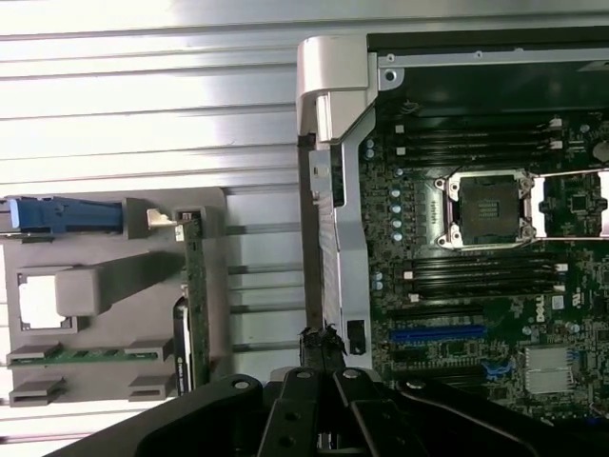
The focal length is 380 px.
Q1. Determine the vector, in m, from the camera's origin to the CPU socket, with components along x right, y down, z forward.
A1. (0.177, -0.025, 0.358)

